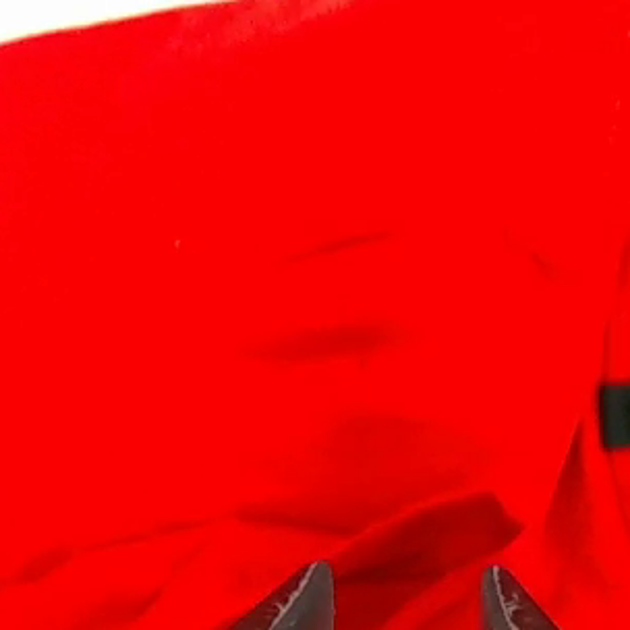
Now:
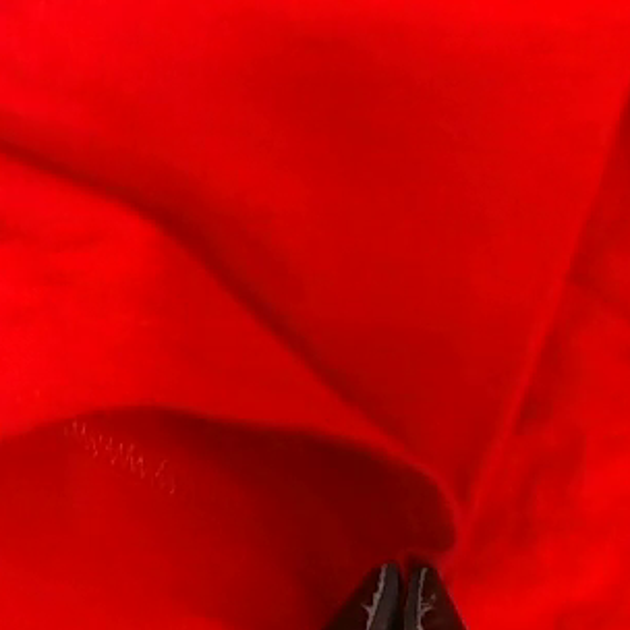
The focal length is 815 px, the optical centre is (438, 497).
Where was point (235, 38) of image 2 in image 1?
[291, 497]
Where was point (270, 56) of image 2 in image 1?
[314, 507]
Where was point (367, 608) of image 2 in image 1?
on the gripper
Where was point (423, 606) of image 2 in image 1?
on the gripper
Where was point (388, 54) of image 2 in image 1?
[392, 504]
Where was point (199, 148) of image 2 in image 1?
[267, 561]
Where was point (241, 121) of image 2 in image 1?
[295, 544]
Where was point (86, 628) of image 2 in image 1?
out of view
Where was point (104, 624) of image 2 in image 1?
out of view
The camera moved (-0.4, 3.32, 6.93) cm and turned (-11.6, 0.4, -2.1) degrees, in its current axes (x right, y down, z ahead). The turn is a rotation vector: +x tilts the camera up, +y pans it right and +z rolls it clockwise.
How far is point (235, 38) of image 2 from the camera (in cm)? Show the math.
Match in image 1: (291, 497)
Lens distortion: small
With the camera's turn undone = (291, 497) rotated by (11.6, -0.4, 2.1) degrees = (285, 324)
Disparity in y = 324 − 38 = 286 px
Pixels from centre = 324 − 497 = -173 px
Depth = (focal length × move down − pixels from centre × move ahead) / disparity = (815 × 3.32 − (-173) × 6.93) / 286 = (2705.8 − (-1198.89)) / 286 = 3904.69 / 286 = 13.7 cm
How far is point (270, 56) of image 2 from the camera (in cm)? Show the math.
Match in image 1: (314, 507)
Lens distortion: small
With the camera's turn undone = (314, 507) rotated by (11.6, -0.4, 2.1) degrees = (309, 335)
Disparity in y = 335 − 56 = 279 px
Pixels from centre = 335 − 497 = -162 px
Depth = (focal length × move down − pixels from centre × move ahead) / disparity = (815 × 3.32 − (-162) × 6.93) / 279 = (2705.8 − (-1122.66)) / 279 = 3828.46 / 279 = 13.7 cm
